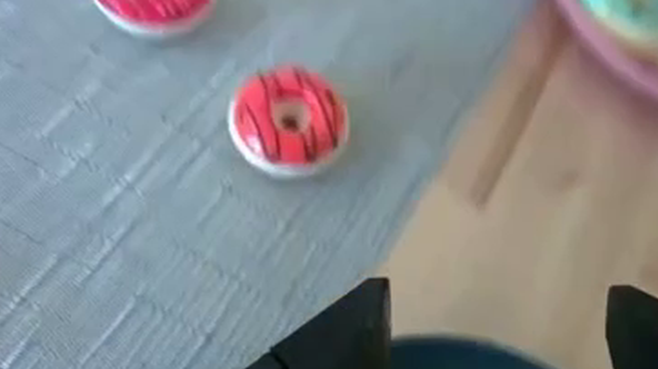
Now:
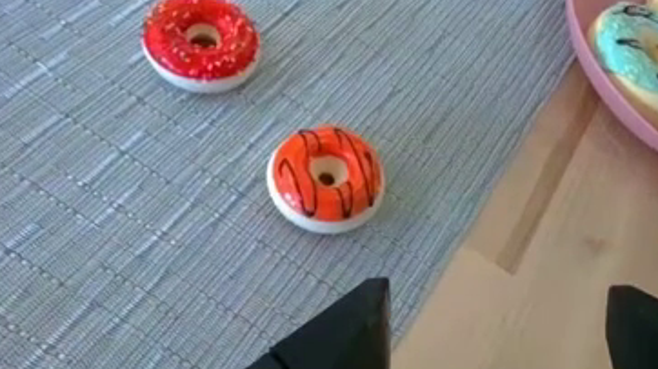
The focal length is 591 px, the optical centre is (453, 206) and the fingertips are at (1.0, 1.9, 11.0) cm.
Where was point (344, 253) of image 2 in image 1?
[311, 196]
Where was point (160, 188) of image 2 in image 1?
[122, 138]
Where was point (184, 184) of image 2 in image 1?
[146, 133]
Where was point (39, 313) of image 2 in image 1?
[9, 267]
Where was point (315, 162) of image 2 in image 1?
[276, 107]
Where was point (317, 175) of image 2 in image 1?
[279, 120]
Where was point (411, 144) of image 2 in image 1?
[378, 80]
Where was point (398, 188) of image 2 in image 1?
[365, 126]
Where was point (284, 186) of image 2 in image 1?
[246, 132]
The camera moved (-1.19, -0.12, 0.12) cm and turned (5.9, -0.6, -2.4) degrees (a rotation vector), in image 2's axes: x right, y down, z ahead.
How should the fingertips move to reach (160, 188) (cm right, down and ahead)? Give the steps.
In image 1: (122, 138)
Lens distortion: small
Corrected for the turn = (122, 138) rotated by (-5.9, 0.6, 2.4) degrees = (134, 186)
Disparity in x = 134 - 160 = -26 px
Pixels from centre = 134 - 453 = -319 px
Depth = (focal length * move right - pixels from centre * move ahead) / disparity = (591 * (-1.19) - (-319) * 0.12) / (-26) = (-703.29 - (-38.28)) / (-26) = -665.01 / (-26) = 25.6 cm
Right of the camera = (x - centre x) * depth / focal length = (160 - 453) * 25.6 / 591 = -12.7 cm
Down from the camera = (y - centre y) * depth / focal length = (188 - 206) * 25.6 / 591 = -0.8 cm
From the fingertips = (right, down, depth) - fingertips = (-12.7, -0.8, 25.6) - (1.0, 1.9, 11.0) = (-13.7, -2.7, 14.6) cm
Between the fingers? no
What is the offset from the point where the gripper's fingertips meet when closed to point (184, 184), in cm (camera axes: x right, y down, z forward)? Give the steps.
In image 1: (146, 133)
Lens distortion: small
Corrected for the turn = (146, 133) rotated by (-5.9, 0.6, 2.4) degrees = (158, 182)
Disparity in x = 158 - 184 = -26 px
Pixels from centre = 158 - 453 = -295 px
Depth = (focal length * move right - pixels from centre * move ahead) / disparity = (591 * (-1.19) - (-295) * 0.12) / (-26) = (-703.29 - (-35.4)) / (-26) = -667.89 / (-26) = 25.7 cm
Right of the camera = (x - centre x) * depth / focal length = (184 - 453) * 25.7 / 591 = -11.7 cm
Down from the camera = (y - centre y) * depth / focal length = (184 - 206) * 25.7 / 591 = -1.0 cm
From the fingertips = (right, down, depth) - fingertips = (-11.7, -1.0, 25.7) - (1.0, 1.9, 11.0) = (-12.7, -2.9, 14.7) cm
Between the fingers? no
